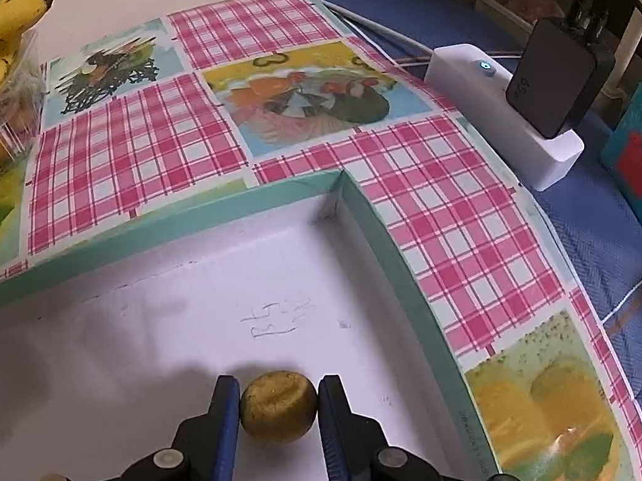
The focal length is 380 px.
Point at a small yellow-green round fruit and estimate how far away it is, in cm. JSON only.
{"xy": [278, 406], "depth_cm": 11.1}
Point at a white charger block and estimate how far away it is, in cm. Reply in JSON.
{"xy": [506, 112], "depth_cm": 17.6}
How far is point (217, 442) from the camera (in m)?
0.086
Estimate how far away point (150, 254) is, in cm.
14.8
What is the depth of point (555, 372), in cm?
13.7
